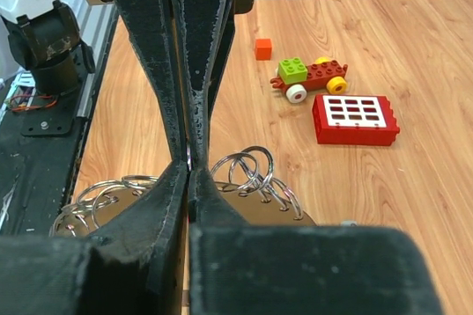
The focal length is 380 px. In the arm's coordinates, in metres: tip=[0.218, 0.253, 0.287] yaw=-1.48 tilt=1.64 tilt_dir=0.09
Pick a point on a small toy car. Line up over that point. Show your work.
Small toy car: pixel (300, 78)
Going straight down, the gripper lands at: (189, 171)
Error right in the image ≈ 0.143 m
Error up in the image ≈ 0.334 m
Image right, in the arm's axes = (cos(yaw), sin(yaw)) = (cos(-1.48), sin(-1.48)) = (0.091, -0.996)
Image up, in the arm's axes = (-sin(yaw), cos(yaw)) = (0.996, 0.091)
Move = error right × image right + error up × image up = 0.143 × (0.091, -0.996) + 0.334 × (0.996, 0.091) = (0.346, -0.112) m
Goal = tip + move = (0.218, 0.253) + (0.346, -0.112) = (0.564, 0.141) m
Distance to move = √(0.346² + (-0.112)²) = 0.364 m
Lined up already (within 0.02 m)? 0.364 ≥ 0.02, so no
